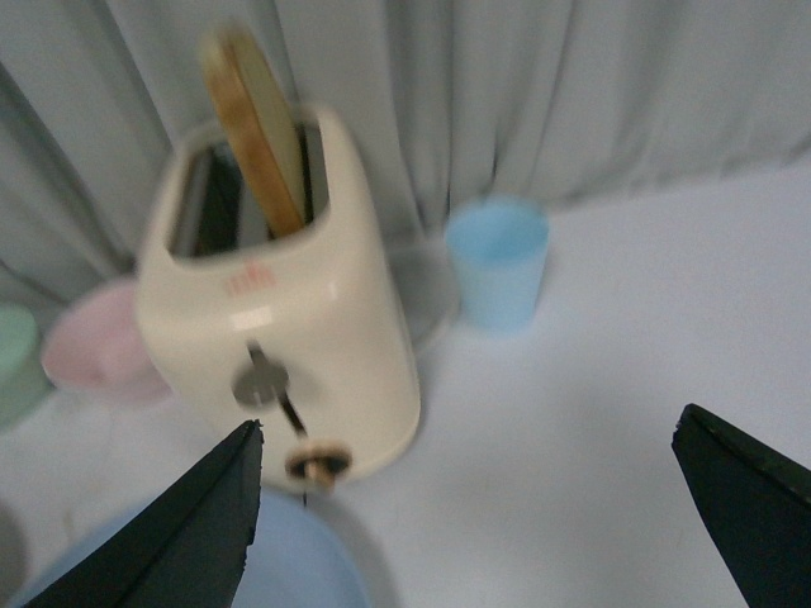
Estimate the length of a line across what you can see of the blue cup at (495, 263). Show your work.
True size ≈ 6.8 cm
Edge pixels: (453, 263), (544, 263)
Size in pixels = 544 − 453 = 91 px
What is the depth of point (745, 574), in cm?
8.3
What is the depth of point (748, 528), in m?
0.081
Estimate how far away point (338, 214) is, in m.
0.275
